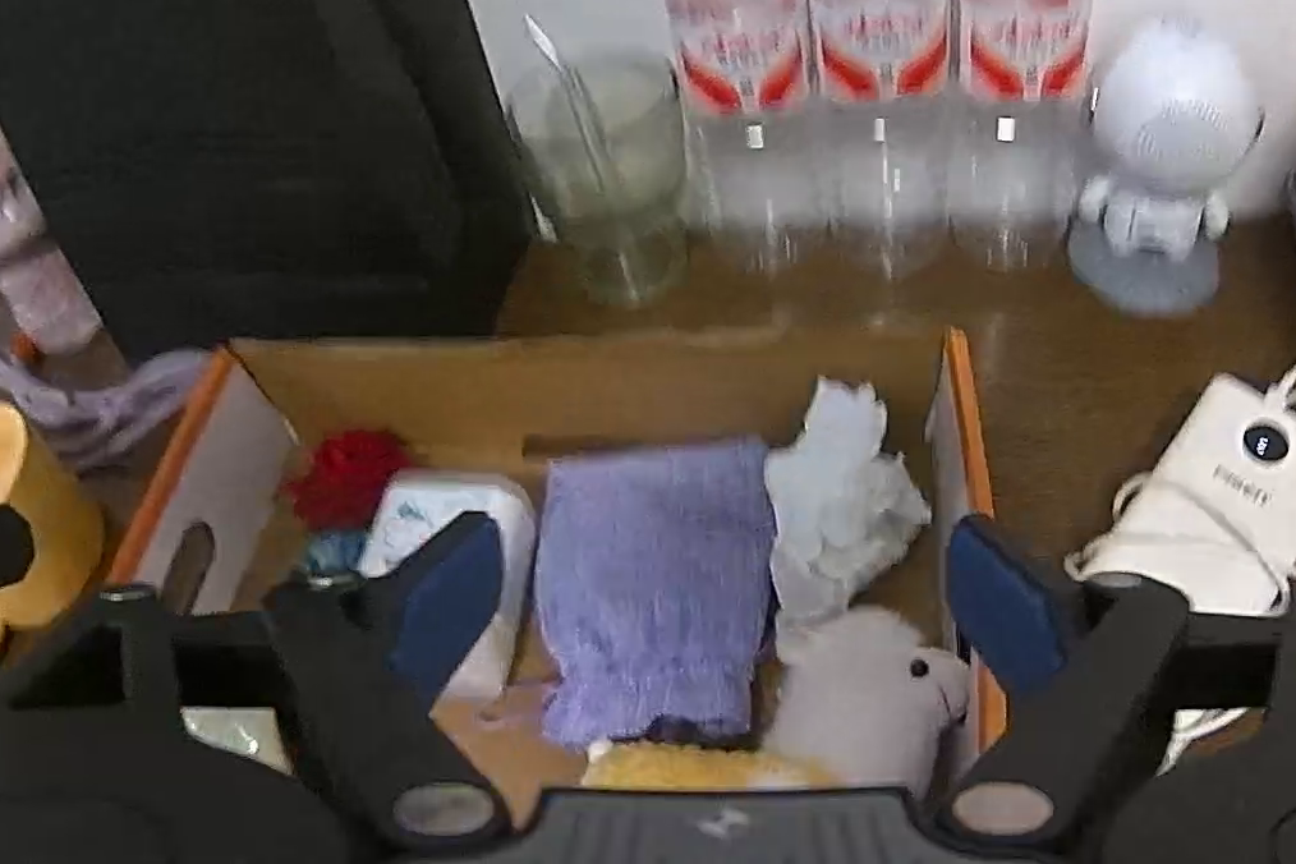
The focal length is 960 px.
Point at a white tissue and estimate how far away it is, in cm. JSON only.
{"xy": [850, 511], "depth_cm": 34.0}
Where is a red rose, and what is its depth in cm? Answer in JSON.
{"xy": [339, 493], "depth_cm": 38.5}
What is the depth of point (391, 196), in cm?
39.9
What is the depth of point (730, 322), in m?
0.481
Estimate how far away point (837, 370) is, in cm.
37.7
